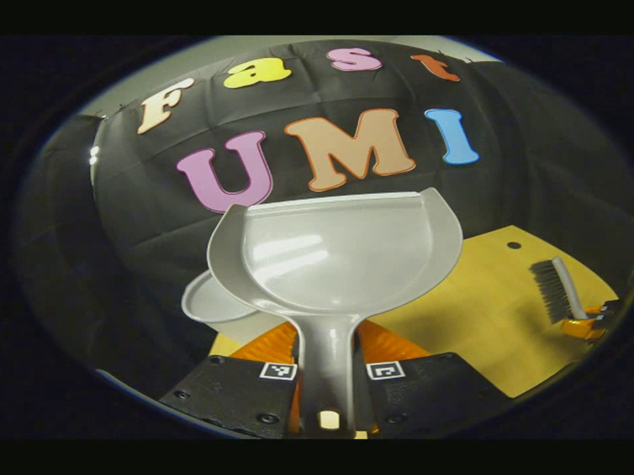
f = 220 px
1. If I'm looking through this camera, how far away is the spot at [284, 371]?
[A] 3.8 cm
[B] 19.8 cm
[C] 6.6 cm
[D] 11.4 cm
C
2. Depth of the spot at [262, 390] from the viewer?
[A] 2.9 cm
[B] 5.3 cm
B
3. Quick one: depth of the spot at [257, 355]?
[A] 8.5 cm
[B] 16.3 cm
A
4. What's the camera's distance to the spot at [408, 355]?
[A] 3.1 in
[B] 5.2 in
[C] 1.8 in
A
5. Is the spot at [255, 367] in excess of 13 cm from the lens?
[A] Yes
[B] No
B
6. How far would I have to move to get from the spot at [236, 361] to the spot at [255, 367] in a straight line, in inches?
0.4 in.
